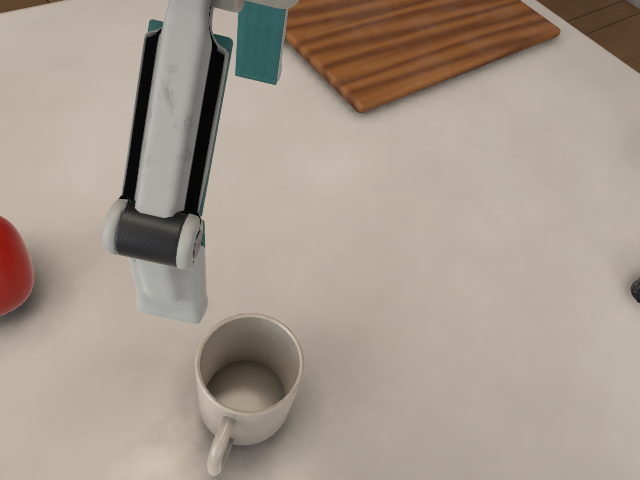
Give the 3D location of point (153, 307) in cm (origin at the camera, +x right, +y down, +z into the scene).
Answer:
(-6.4, 2.6, 20.4)

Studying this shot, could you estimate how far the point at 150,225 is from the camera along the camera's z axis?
0.507 ft

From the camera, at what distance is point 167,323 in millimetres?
551

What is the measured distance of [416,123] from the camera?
802 mm

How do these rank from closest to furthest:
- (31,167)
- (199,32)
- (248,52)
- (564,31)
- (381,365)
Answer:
1. (199,32)
2. (248,52)
3. (381,365)
4. (31,167)
5. (564,31)

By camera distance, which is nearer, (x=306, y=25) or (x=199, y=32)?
(x=199, y=32)

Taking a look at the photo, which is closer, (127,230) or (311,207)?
(127,230)

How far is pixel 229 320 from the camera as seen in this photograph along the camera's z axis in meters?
0.46

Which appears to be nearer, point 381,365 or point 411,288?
point 381,365

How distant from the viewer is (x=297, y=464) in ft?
1.61

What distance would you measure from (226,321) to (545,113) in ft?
2.19

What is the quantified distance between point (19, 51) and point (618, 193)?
884mm

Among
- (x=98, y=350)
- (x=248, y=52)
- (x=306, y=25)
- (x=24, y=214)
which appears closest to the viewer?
(x=248, y=52)

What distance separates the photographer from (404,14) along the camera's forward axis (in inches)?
37.10

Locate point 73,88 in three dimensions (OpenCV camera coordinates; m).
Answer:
(-0.336, -0.206, 0.729)

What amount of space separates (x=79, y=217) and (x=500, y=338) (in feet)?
1.63

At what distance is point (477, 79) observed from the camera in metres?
0.89

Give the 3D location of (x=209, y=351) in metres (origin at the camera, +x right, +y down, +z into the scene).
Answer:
(-0.097, 0.098, 0.470)

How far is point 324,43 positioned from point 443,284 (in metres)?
0.45

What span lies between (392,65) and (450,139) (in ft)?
0.52

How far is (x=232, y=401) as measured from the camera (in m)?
0.51

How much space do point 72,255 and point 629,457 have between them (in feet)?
2.04

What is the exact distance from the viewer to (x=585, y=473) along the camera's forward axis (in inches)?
20.87
